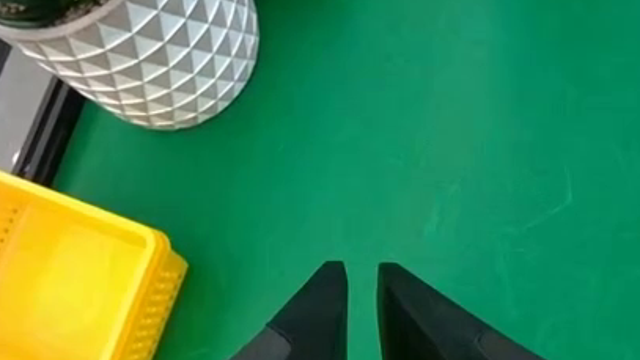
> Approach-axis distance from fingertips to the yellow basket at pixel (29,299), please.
19.7 centimetres
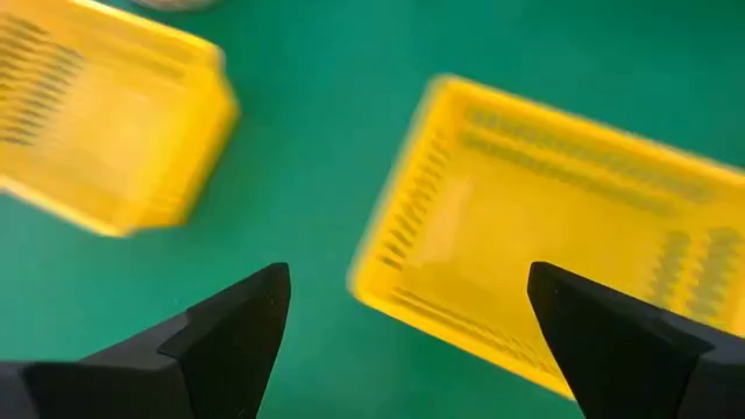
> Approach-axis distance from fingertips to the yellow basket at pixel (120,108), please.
16.9 centimetres
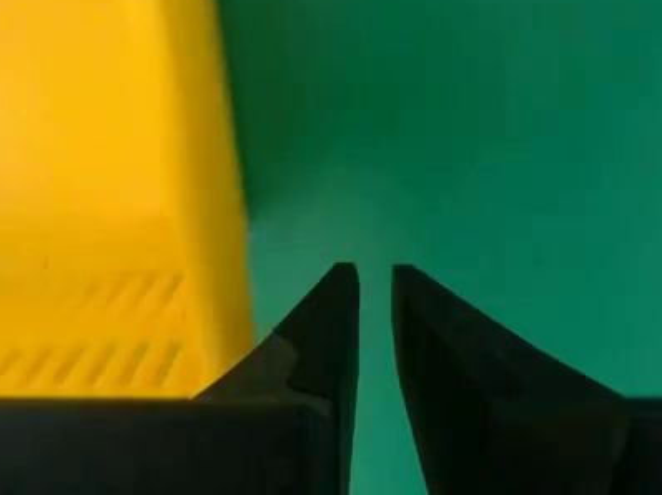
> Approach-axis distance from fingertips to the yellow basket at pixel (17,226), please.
4.4 centimetres
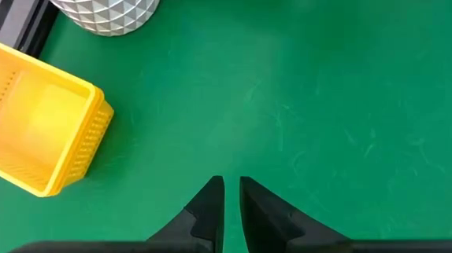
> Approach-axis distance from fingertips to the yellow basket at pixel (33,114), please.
20.1 centimetres
